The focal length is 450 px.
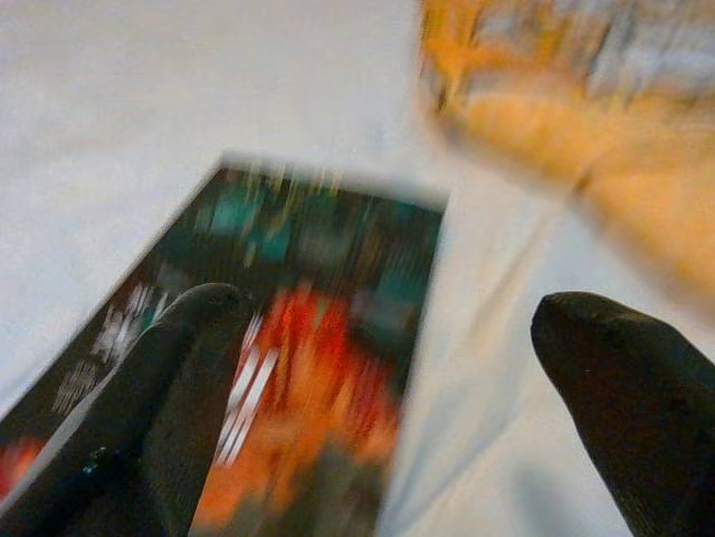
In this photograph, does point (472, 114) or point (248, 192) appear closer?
point (248, 192)

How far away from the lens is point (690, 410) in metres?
0.061

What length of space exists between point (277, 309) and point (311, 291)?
1.7 cm

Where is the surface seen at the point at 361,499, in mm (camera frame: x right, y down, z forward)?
(2, 75, 145)

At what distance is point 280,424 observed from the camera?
0.521 feet

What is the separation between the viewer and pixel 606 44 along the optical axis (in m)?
0.373

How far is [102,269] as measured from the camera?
0.214 meters

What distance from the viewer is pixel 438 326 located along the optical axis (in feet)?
0.631

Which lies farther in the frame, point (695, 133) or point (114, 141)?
point (114, 141)

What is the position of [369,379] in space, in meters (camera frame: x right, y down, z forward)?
(0.005, 0.043, 0.172)

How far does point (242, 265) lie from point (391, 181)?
0.340 feet

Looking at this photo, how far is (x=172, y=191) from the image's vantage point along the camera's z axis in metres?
0.259

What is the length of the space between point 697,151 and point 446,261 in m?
0.148

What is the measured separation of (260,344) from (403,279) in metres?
0.070

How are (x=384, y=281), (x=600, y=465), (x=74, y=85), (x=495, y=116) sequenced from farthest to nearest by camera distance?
(x=74, y=85)
(x=495, y=116)
(x=384, y=281)
(x=600, y=465)

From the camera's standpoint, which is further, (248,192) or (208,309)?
(248,192)

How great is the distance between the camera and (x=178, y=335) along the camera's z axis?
72 millimetres

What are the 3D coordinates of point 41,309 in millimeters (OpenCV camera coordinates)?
(-136, 19, 196)

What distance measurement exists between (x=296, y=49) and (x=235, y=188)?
0.233m

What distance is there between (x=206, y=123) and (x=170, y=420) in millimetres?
294

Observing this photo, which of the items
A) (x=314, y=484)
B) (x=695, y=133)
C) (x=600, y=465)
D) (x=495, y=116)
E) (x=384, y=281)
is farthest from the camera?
(x=495, y=116)

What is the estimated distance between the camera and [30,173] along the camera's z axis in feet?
0.895

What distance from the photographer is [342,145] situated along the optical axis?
0.296 m
